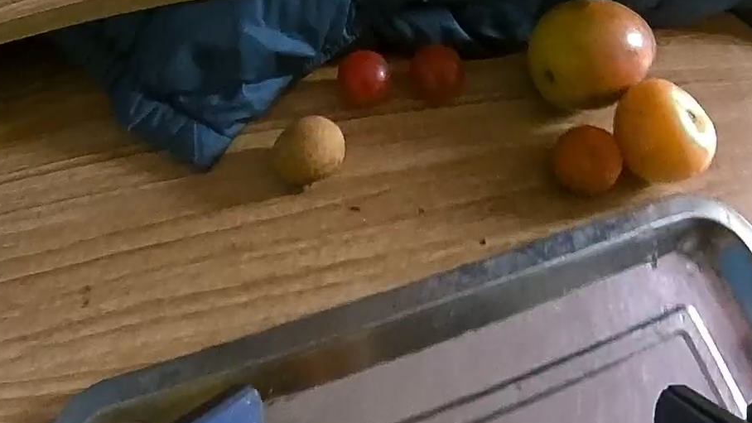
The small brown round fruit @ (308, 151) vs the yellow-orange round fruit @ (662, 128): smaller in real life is the small brown round fruit.
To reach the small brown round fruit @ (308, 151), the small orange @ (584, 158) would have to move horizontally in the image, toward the left.
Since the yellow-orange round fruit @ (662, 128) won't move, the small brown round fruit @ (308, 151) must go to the right in the image to meet it.
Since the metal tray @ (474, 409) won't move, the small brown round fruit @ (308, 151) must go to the right in the image to meet it.
